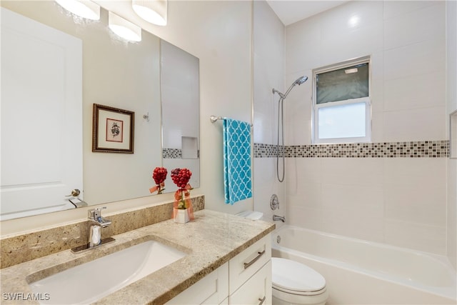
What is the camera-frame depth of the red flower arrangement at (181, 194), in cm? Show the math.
Edge pixels: (186, 168), (189, 219)
Physical size parallel to the image plane: about 27.8 cm
Apparent size = sqrt((189 - 186)^2 + (219 - 168)^2) = 51 px
Focal length: about 210 px
Distance = focal length * physical size / apparent size = 210 * 27.8 / 51 = 114.5 cm
